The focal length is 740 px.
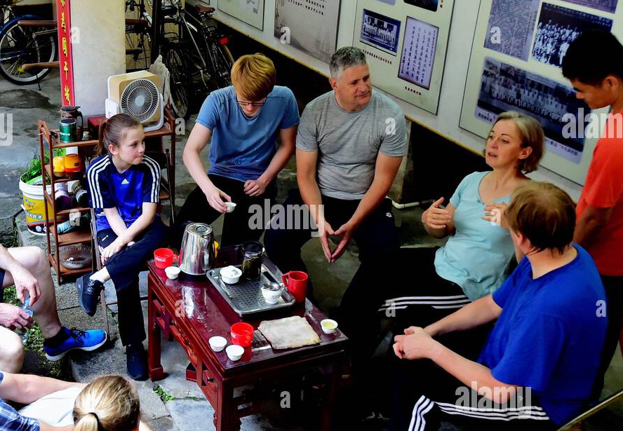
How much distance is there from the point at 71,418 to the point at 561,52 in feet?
11.7

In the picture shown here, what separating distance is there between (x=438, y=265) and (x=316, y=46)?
3684 millimetres

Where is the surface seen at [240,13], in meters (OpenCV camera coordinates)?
(-0.78, -2.23, 8.27)

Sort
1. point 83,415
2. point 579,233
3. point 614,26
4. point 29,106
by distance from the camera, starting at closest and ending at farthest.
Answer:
1. point 83,415
2. point 579,233
3. point 614,26
4. point 29,106

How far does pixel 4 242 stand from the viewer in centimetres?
533

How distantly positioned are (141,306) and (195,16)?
15.8 feet

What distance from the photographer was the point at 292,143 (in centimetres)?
468

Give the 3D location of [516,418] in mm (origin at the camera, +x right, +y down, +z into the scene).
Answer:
(810, 804, 2918)

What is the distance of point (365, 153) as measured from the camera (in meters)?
4.32

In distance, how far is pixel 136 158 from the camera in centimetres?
415

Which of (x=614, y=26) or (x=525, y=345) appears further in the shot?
(x=614, y=26)

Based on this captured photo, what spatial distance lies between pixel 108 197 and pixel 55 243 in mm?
655

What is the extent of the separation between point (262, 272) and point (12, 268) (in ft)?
4.23

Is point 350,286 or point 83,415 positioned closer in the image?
point 83,415

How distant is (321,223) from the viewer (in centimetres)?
428

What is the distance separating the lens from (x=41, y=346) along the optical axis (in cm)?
424

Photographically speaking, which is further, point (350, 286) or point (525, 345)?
point (350, 286)

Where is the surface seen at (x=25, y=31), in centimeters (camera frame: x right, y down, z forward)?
(-325, -209, 842)

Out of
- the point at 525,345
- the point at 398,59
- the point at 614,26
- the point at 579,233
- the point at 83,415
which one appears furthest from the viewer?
the point at 398,59

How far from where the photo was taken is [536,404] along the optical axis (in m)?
2.92

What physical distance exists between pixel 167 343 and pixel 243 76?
1.58 m

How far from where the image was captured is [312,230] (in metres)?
4.48

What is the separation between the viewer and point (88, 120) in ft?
16.5
